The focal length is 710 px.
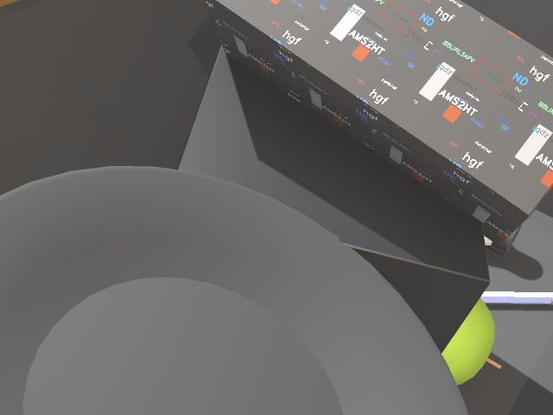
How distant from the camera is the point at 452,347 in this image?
452 millimetres

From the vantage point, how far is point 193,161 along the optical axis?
360 mm

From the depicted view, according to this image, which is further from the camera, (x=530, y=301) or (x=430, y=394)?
(x=530, y=301)

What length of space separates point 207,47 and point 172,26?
0.174ft

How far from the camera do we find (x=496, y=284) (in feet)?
1.907

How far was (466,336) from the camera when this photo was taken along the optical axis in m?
0.453

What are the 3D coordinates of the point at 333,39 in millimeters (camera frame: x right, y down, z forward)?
(29, -84, 354)

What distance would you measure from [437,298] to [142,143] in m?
0.274

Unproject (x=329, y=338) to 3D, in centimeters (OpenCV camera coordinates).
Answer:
(2.4, 5.9, 31.9)

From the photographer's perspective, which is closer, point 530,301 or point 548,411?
point 548,411

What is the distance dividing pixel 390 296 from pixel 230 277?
0.248 feet

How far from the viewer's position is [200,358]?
288mm

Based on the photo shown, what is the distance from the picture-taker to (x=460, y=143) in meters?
0.334

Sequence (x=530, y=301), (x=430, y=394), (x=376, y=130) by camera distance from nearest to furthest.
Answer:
(x=430, y=394)
(x=376, y=130)
(x=530, y=301)

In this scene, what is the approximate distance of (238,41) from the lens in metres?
0.400

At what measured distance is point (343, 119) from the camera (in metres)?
0.390

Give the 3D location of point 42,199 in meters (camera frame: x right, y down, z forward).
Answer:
(-0.095, -0.003, 0.288)

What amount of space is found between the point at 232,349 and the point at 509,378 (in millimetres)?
289

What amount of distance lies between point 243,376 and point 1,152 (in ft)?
0.743

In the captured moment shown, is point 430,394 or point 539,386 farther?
point 539,386

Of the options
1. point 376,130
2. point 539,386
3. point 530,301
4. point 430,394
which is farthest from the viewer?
point 530,301

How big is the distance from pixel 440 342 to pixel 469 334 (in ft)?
0.257

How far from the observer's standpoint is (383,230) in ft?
1.167
